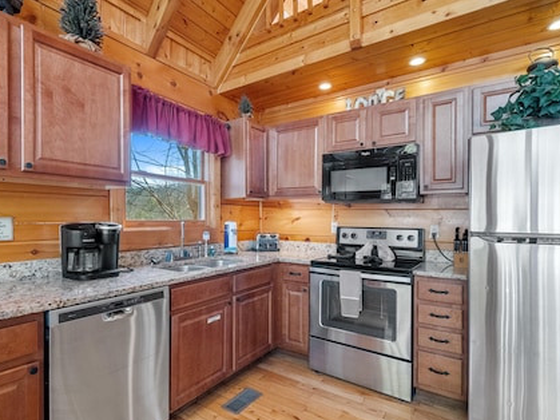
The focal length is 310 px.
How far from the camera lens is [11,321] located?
1146 mm

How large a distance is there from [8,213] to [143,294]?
37.1 inches

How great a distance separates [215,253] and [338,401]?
1.71 m

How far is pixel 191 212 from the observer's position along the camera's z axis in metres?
3.07

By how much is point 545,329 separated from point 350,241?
1665 mm

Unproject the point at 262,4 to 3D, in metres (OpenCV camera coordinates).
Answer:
(-0.19, -2.01, 3.22)

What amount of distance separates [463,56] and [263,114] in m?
2.12

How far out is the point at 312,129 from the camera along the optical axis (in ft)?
10.5

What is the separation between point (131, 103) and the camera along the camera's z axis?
216 cm

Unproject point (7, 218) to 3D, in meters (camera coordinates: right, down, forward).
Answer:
(-1.59, 0.06, 1.69)

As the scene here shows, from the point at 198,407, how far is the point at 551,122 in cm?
281

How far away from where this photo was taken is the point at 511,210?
177cm

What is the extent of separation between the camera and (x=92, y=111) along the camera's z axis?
1817 millimetres

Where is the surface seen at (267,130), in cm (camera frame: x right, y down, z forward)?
(-15, -85, 344)

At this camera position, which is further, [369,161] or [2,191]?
[369,161]

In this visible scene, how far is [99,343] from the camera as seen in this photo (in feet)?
4.67

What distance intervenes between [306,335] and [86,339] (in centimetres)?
186

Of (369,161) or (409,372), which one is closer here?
(409,372)

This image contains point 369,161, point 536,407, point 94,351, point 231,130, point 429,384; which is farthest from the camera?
point 231,130

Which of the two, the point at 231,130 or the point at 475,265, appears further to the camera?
the point at 231,130

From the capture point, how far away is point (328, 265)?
102 inches

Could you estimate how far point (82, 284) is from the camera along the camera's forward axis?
1.62 meters

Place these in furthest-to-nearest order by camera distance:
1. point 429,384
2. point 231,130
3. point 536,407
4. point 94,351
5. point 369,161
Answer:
point 231,130 > point 369,161 > point 429,384 > point 536,407 > point 94,351
